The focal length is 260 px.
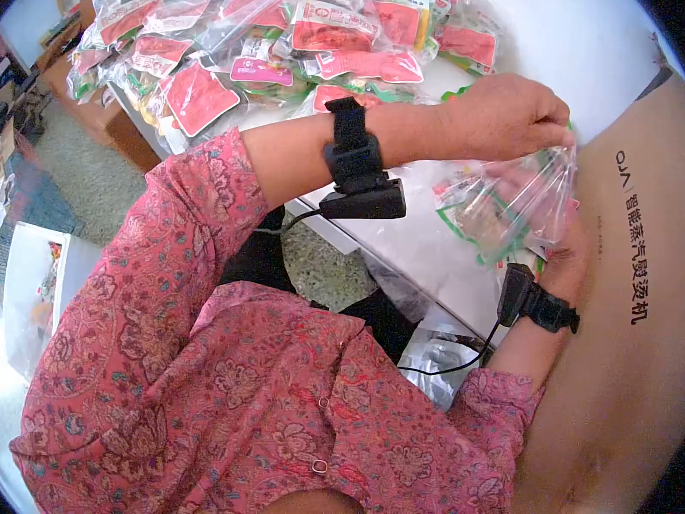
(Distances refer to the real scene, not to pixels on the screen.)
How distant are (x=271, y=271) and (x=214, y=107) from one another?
36.1cm

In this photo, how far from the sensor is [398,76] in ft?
0.920

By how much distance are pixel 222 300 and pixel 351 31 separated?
1.475 feet

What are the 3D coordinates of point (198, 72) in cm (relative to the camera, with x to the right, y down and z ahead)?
(-19.0, -25.3, 25.0)

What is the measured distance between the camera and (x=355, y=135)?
15.7cm

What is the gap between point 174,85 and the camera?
0.245 m

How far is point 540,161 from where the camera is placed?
0.557ft

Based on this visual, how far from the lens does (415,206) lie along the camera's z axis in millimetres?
286

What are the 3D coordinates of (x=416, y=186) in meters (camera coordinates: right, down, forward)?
(0.087, -0.082, 0.290)

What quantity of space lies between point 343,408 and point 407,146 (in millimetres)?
237

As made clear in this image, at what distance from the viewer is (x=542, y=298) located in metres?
0.224

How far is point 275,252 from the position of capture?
0.552 metres

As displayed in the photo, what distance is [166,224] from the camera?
0.140 metres

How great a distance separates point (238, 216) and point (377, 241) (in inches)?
6.50

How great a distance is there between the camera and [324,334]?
0.294 m

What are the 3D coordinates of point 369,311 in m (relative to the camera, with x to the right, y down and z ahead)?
(0.060, 0.119, 0.567)
